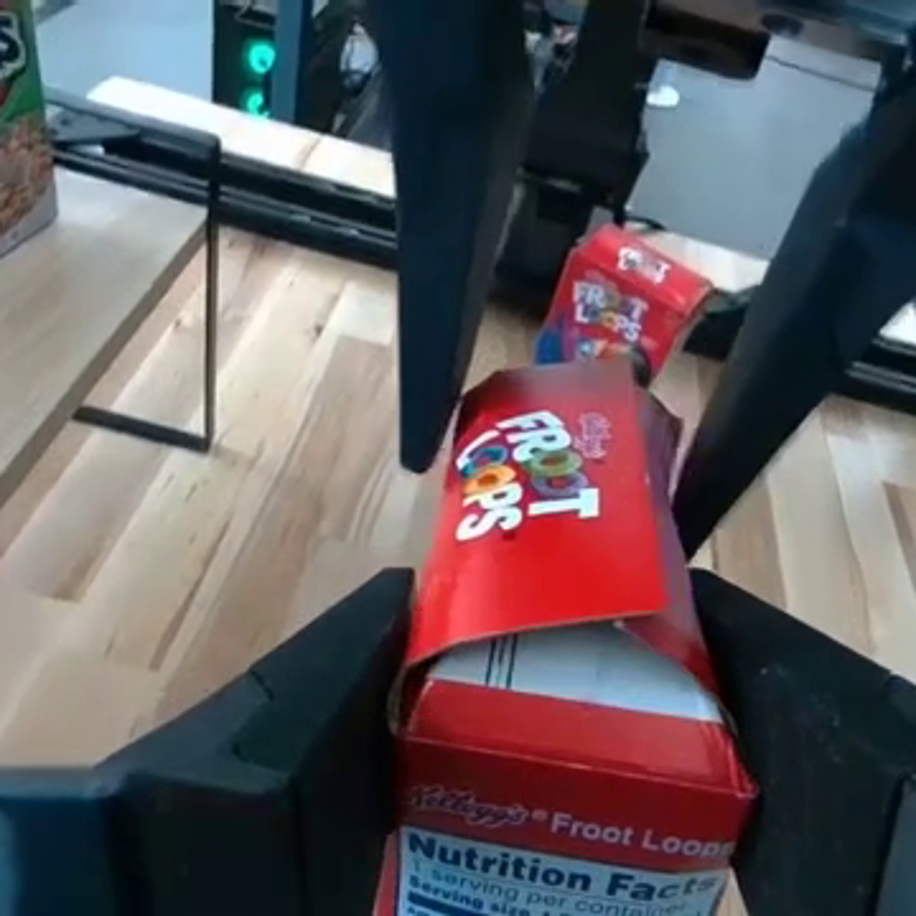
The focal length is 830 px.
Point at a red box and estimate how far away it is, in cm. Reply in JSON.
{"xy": [629, 296], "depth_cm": 45.5}
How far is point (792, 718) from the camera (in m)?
0.073
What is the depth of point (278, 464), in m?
0.461
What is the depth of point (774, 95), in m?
3.705
